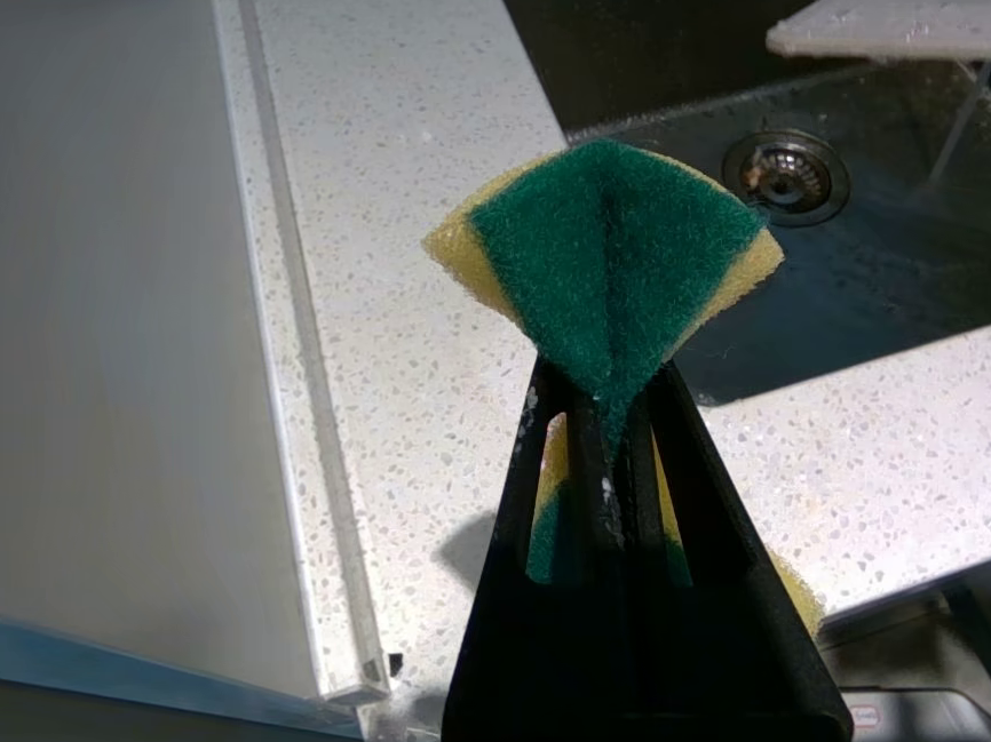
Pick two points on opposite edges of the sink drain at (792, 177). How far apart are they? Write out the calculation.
Real span ≈ 11.5 cm
Edge pixels: (743, 140), (837, 212)
Apparent span = √((837 - 743)² + (212 - 140)²) = 118 px
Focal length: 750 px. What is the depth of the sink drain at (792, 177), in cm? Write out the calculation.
Depth = focal length × real span / apparent span = 750 × 11.5 / 118 = 73.1 cm
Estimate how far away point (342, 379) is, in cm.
35.3
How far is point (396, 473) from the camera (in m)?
0.329
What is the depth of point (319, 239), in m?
0.393
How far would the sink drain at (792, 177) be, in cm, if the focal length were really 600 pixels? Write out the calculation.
Depth = focal length × real span / apparent span = 600 × 11.5 / 118 = 58.5 cm
